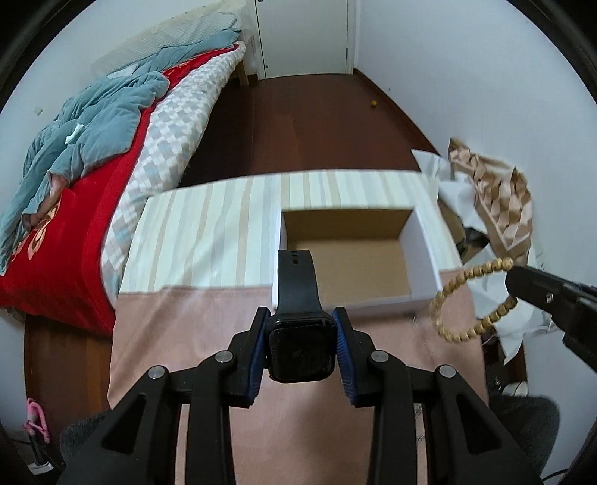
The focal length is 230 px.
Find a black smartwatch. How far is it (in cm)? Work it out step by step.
Pixel: (300, 349)
Edges: (271, 316), (331, 316)
Size in pixels = 331 - 271 = 60 px
True size ≈ 2.7 cm
Depth = focal length · true size / size in pixels = 230 · 2.7 / 60 = 10.3 cm
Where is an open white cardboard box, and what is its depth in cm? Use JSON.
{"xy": [425, 246], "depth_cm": 24.4}
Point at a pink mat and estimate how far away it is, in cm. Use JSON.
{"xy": [179, 328], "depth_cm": 27.5}
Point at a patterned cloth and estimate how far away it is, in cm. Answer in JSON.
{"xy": [492, 201], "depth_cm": 58.7}
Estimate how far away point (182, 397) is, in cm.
6.4
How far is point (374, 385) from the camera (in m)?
0.068
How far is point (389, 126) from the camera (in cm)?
123.8
